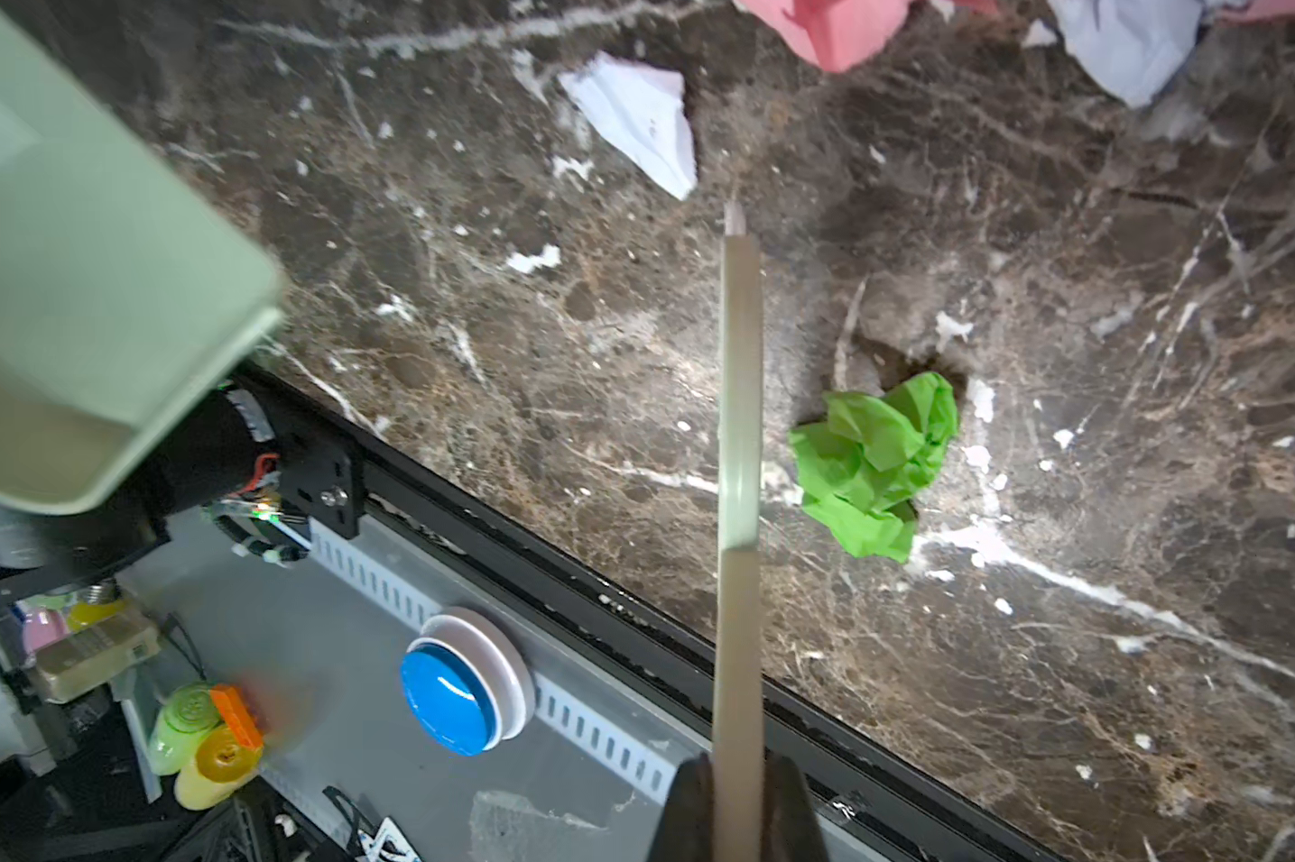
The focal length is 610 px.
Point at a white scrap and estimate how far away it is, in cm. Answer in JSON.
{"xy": [625, 96], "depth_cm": 22.6}
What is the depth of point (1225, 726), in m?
0.210
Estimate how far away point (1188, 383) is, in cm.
18.1
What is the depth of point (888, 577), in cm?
24.7
